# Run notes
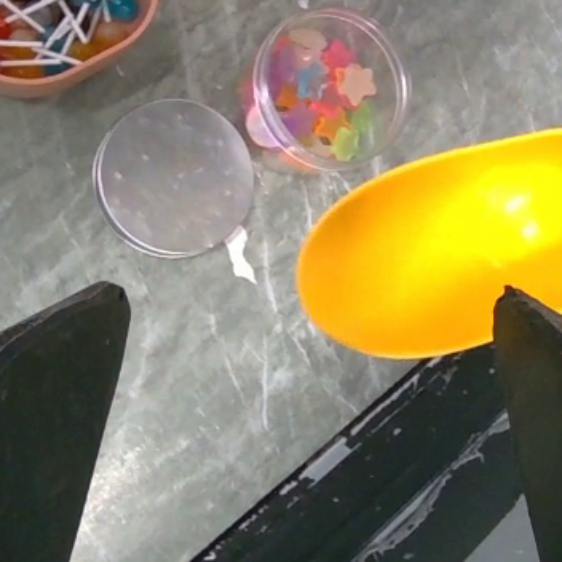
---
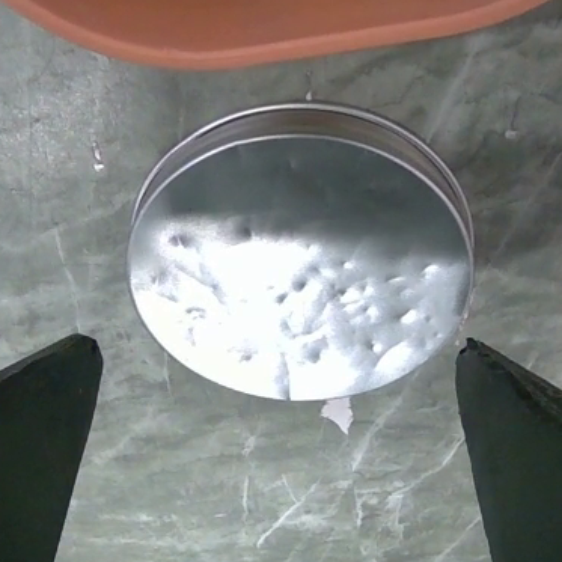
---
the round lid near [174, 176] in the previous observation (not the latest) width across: 8.4 centimeters
